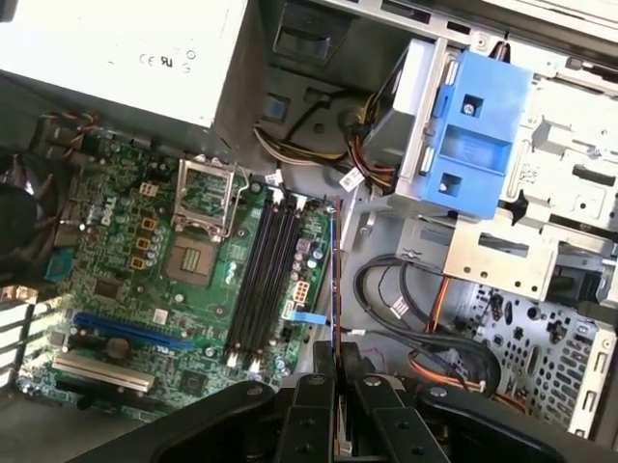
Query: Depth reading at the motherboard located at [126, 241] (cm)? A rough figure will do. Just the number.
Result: 35
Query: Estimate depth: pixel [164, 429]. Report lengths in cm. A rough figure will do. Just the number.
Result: 8
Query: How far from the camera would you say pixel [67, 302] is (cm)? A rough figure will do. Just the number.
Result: 35
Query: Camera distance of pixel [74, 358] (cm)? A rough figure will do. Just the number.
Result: 34
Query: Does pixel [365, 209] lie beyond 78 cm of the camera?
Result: nope
